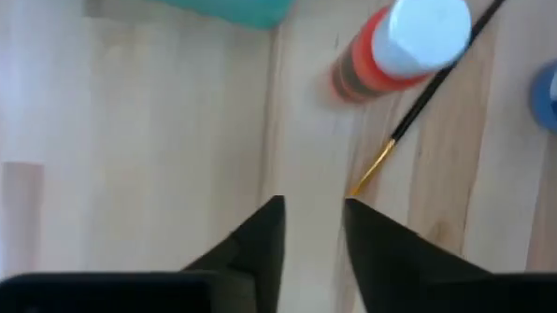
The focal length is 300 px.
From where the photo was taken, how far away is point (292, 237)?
0.201 metres

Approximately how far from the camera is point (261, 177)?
198 millimetres

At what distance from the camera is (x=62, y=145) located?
19.7 cm

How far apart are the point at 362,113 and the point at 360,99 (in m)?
0.018

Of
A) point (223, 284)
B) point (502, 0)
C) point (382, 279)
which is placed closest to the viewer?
point (223, 284)

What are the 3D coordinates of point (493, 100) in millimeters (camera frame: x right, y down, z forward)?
(142, -37, 193)

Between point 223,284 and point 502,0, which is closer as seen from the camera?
point 223,284

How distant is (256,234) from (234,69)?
140 millimetres

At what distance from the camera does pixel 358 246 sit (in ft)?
0.290

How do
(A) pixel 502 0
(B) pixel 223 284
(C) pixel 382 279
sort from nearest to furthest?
1. (B) pixel 223 284
2. (C) pixel 382 279
3. (A) pixel 502 0

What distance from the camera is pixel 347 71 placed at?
0.486ft

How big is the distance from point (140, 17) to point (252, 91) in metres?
0.083

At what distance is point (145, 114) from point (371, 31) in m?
0.146

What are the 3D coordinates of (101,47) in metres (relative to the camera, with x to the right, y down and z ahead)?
(-0.111, -0.069, 0.192)

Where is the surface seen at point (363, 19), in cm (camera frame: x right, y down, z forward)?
(5.4, -8.7, 19.0)

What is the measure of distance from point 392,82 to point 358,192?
3.76 inches

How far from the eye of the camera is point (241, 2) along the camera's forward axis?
16.5 centimetres

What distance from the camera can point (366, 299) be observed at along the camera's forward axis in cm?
8.4

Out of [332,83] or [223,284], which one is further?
[332,83]

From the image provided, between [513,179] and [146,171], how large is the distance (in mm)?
244

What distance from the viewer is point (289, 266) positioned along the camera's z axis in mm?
203

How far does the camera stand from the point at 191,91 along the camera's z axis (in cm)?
19.4

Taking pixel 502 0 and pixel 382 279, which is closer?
pixel 382 279
